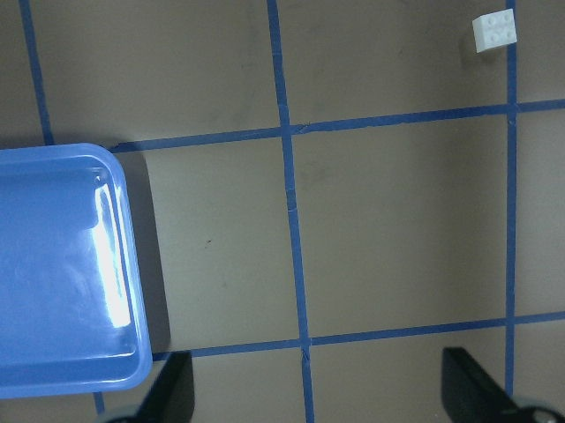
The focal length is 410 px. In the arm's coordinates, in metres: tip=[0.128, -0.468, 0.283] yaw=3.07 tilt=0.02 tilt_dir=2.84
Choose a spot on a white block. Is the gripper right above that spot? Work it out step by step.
White block: pixel (493, 28)
Where the gripper would land: (291, 234)
Error right in the picture ≈ 0.199 m
Error up in the picture ≈ 0.202 m
Picture right, in the arm's axes = (cos(yaw), sin(yaw)) = (cos(3.07), sin(3.07)) = (-0.997, 0.072)
Picture up, in the arm's axes = (-sin(yaw), cos(yaw)) = (-0.072, -0.997)
Move = error right × picture right + error up × picture up = 0.199 × (-0.997, 0.072) + 0.202 × (-0.072, -0.997) = (-0.213, -0.187) m
New position = tip + move = (0.128, -0.468) + (-0.213, -0.187) = (-0.085, -0.655) m
Distance to move = √((-0.213)² + (-0.187)²) = 0.283 m
Lined up (within 0.02 m)? 0.283 ≥ 0.02, so no
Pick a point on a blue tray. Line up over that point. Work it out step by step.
Blue tray: pixel (73, 323)
Where the gripper would land: (291, 234)
Error right in the picture ≈ -0.246 m
Error up in the picture ≈ -0.097 m
Picture right, in the arm's axes = (cos(yaw), sin(yaw)) = (cos(3.07), sin(3.07)) = (-0.997, 0.072)
Picture up, in the arm's axes = (-sin(yaw), cos(yaw)) = (-0.072, -0.997)
Move = error right × picture right + error up × picture up = -0.246 × (-0.997, 0.072) + (-0.097) × (-0.072, -0.997) = (0.252, 0.079) m
New position = tip + move = (0.128, -0.468) + (0.252, 0.079) = (0.380, -0.389) m
Distance to move = √(0.252² + 0.079²) = 0.264 m
Lined up before moving (within 0.02 m)? 0.264 ≥ 0.02, so no
